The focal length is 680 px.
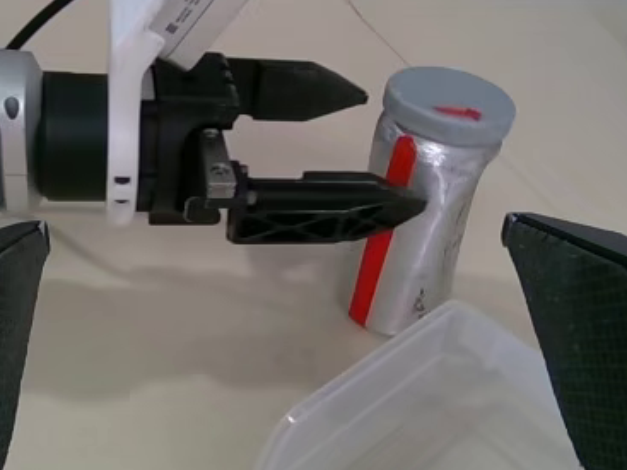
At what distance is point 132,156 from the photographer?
23.0 cm

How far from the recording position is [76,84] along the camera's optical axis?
0.234m

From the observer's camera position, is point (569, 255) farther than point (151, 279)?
No

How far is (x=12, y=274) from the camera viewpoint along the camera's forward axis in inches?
3.30

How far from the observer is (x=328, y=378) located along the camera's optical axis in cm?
30.1

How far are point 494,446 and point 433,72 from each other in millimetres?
154

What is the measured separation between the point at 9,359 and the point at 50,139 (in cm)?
16.2

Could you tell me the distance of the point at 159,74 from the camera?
0.237 meters

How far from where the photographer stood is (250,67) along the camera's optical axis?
305mm

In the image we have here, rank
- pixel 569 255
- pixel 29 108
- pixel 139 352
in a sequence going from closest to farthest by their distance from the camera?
pixel 569 255 → pixel 29 108 → pixel 139 352

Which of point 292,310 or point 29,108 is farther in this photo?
point 292,310

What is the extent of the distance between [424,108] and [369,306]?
0.099 meters

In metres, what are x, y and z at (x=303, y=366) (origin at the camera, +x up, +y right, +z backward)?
(-0.057, -0.005, -0.303)

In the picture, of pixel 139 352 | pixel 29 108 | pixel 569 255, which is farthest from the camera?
pixel 139 352

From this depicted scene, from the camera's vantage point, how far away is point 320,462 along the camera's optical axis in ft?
0.805

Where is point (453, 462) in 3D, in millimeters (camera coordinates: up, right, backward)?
(-87, 53, -277)

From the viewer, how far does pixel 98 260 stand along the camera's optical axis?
0.330 metres

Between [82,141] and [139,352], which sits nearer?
[82,141]

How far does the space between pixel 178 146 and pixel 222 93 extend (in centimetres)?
2.6

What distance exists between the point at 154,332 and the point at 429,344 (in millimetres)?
119

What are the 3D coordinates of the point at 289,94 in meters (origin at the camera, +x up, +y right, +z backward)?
(0.067, -0.011, -0.319)

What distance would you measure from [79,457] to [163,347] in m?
0.061

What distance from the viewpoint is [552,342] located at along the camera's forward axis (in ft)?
0.313
